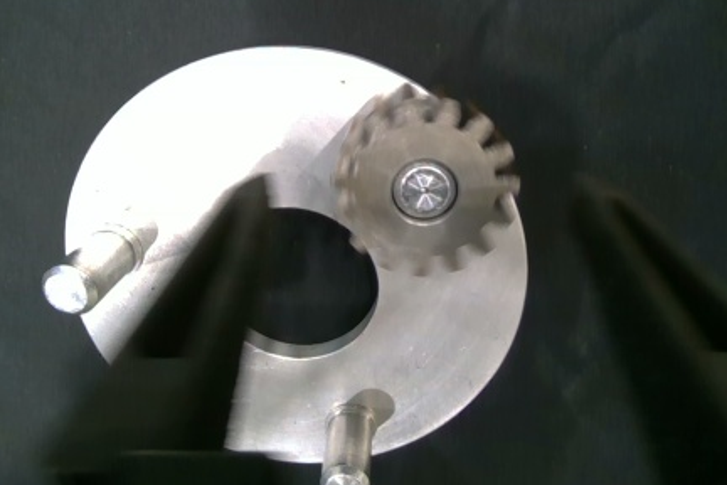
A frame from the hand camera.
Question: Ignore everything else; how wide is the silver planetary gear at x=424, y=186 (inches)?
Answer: 1.5 inches.

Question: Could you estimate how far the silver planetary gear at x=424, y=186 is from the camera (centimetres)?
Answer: 11.4 centimetres.

